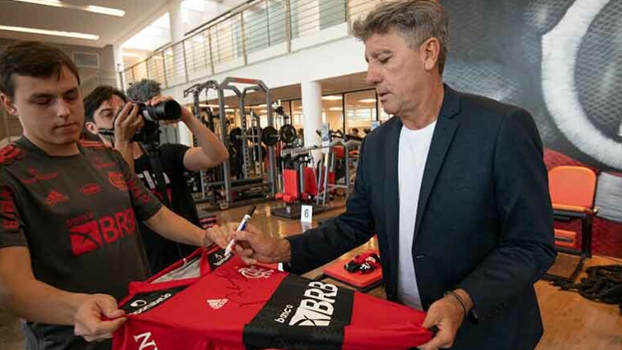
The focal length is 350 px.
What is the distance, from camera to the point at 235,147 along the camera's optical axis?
8.12 meters

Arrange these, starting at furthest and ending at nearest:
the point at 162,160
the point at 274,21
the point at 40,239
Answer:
the point at 274,21
the point at 162,160
the point at 40,239

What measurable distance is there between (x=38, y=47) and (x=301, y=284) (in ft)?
3.60

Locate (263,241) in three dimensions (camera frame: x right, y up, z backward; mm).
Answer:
(-164, -230, -1221)

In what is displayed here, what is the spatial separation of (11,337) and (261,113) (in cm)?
1304

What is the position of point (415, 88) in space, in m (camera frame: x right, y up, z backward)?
(0.32, 0.26, -1.09)

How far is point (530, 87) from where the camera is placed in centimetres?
411

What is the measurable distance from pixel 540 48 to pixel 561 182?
1525 millimetres

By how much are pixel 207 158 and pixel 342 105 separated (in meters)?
9.46

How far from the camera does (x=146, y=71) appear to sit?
13.1 metres

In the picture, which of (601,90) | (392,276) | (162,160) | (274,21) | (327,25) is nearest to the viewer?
(392,276)

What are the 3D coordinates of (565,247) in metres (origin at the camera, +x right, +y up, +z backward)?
(2.59, -0.74, -3.62)

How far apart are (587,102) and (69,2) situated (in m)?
11.6

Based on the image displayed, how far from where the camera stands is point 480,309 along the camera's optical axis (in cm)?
89

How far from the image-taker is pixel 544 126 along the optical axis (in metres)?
4.08

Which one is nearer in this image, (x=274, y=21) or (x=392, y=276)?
(x=392, y=276)

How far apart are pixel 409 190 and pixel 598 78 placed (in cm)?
387

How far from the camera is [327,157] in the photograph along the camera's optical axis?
6.37m

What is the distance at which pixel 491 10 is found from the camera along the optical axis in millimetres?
4265

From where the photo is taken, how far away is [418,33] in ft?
3.46

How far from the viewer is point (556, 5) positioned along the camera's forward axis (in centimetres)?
387

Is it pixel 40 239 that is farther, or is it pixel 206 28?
pixel 206 28

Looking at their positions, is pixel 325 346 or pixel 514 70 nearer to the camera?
pixel 325 346
